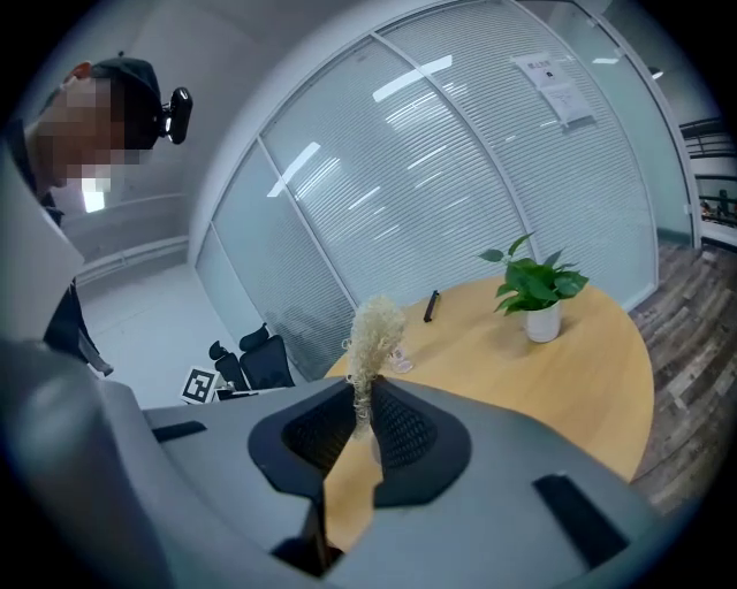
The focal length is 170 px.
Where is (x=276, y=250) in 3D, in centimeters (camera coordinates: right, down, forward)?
(-72.5, -32.7, 127.0)

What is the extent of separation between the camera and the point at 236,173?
45.58 inches

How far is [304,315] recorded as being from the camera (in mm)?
1405

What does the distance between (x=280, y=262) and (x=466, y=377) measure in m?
1.404

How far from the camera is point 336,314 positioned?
128.2cm

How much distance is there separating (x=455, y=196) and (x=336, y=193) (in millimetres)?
668

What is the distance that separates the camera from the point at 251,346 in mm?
1268

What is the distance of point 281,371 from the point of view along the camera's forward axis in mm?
1193

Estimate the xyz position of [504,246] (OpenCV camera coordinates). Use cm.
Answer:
(68.8, -22.4, 72.8)

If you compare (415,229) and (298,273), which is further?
(298,273)

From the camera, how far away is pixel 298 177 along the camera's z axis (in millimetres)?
1005

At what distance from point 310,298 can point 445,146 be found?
1.311m

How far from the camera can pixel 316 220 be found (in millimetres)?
1069

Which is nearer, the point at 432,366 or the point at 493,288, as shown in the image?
the point at 432,366

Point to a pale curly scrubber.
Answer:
[375, 327]

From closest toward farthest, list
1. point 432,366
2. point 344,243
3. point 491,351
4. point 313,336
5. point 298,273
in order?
1. point 491,351
2. point 432,366
3. point 344,243
4. point 298,273
5. point 313,336

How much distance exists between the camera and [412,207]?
33.09 inches

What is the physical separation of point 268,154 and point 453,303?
1592 mm
